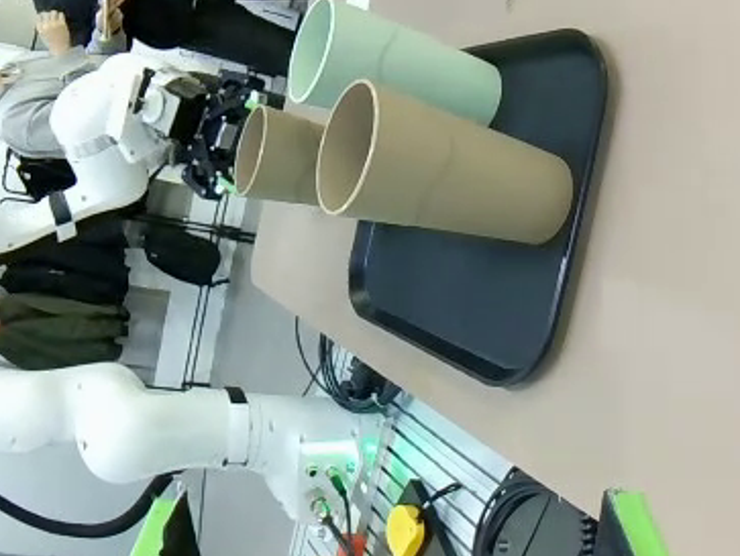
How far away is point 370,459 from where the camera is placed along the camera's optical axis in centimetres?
98.0

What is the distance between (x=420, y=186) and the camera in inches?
17.24

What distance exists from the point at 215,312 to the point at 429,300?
3.990 metres

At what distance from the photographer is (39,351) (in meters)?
3.919

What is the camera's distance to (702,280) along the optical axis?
384 mm

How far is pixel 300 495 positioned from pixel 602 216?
2.218 ft

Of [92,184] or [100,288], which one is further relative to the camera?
[100,288]

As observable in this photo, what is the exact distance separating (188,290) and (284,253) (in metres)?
3.551

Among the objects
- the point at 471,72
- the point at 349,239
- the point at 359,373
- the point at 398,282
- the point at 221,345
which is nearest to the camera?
the point at 471,72

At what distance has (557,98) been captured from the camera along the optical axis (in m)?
0.523

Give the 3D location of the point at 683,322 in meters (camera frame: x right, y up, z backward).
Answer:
(0.176, -0.024, -0.391)

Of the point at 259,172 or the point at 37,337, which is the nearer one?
the point at 259,172

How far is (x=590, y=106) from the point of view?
1.606 ft

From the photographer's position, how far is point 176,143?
2.790ft

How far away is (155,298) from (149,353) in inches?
13.60

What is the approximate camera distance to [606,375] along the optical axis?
17.32 inches

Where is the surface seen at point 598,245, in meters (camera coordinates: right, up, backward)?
(0.148, 0.022, -0.464)

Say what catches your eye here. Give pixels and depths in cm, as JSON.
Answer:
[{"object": "cups", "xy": [447, 172], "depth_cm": 44.2}]
